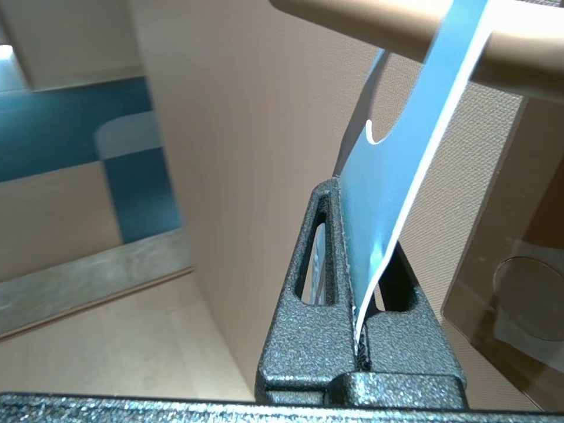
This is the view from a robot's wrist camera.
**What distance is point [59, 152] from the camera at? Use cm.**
199.0cm, roughly.

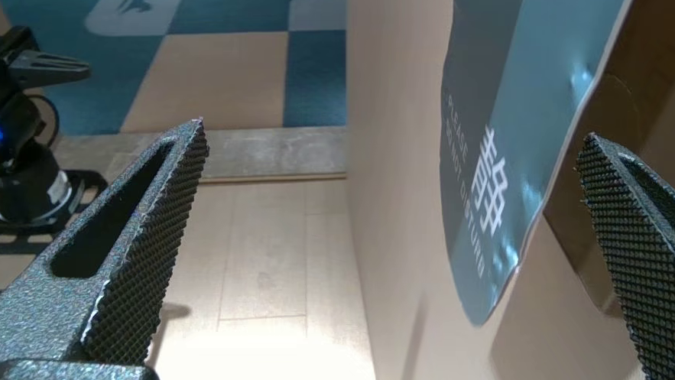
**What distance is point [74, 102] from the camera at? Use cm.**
173.8cm, roughly.

